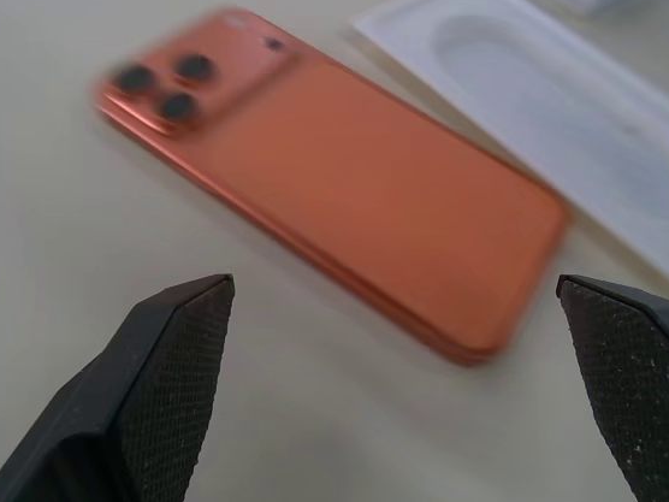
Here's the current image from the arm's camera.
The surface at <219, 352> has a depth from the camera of 10 centimeters.
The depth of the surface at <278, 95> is 18 centimeters.
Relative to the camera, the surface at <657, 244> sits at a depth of 17 centimeters.
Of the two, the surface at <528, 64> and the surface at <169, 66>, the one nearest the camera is the surface at <169, 66>.
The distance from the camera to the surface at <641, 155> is 20 centimeters.
